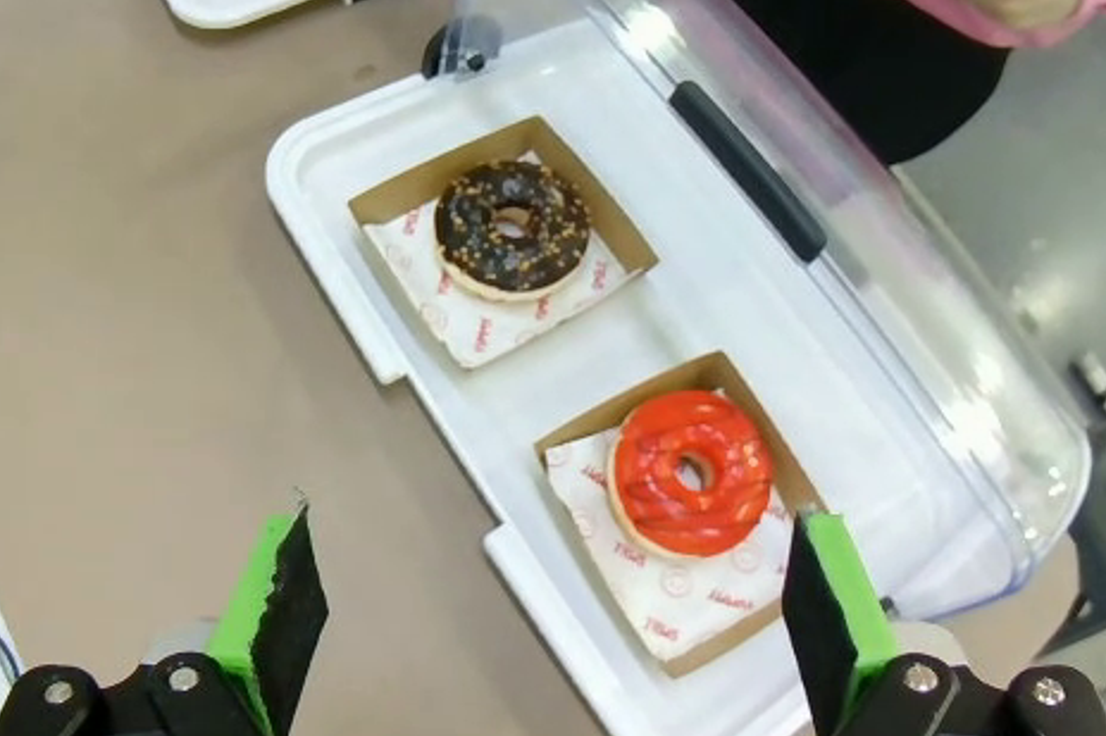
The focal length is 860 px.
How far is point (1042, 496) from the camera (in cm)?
31.8
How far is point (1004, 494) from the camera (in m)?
0.315
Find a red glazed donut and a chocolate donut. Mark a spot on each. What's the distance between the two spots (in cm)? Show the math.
Red glazed donut: pixel (673, 432), depth ≈ 45.6 cm
Chocolate donut: pixel (511, 217), depth ≈ 51.1 cm
Gap across the image ≈ 14.9 cm
Depth gap = 51.1 - 45.6 = 5.5 cm
Distance = sqrt(gap across the image^2 + depth gap^2) = sqrt(14.9^2 + 5.5^2) = 15.9 cm
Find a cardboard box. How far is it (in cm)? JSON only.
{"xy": [711, 372], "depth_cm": 48.8}
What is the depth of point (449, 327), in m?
0.499
